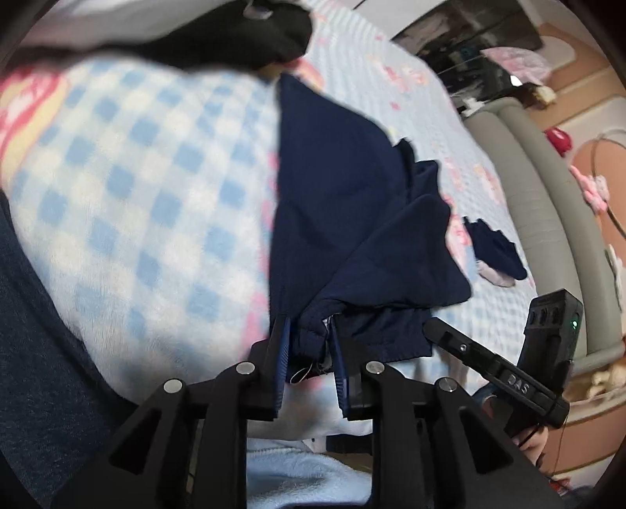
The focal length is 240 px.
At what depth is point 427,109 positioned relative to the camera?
66.7 cm

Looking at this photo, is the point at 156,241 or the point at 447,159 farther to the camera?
the point at 447,159

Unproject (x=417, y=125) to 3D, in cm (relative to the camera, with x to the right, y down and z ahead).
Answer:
(28.2, -34.5, 50.0)

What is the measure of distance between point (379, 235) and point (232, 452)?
17.0 cm

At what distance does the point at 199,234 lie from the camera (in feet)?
0.341

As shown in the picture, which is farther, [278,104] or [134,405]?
[278,104]

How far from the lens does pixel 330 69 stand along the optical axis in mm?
305

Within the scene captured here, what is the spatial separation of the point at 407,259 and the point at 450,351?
0.089 metres

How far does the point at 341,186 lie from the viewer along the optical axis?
184 millimetres

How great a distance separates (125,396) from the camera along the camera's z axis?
7.3 cm

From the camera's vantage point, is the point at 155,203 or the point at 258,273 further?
the point at 258,273

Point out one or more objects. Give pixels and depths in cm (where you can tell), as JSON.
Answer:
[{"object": "navy shorts", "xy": [352, 219], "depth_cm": 17.8}, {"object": "grey padded bed rail", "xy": [548, 204]}]

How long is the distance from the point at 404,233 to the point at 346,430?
177 millimetres

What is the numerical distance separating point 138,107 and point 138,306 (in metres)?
0.103

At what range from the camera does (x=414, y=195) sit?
0.837ft

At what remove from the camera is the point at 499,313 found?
36.6 cm

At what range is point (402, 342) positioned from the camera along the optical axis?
0.176m

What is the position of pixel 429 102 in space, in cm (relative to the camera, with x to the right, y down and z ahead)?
(48.9, -62.7, 71.8)
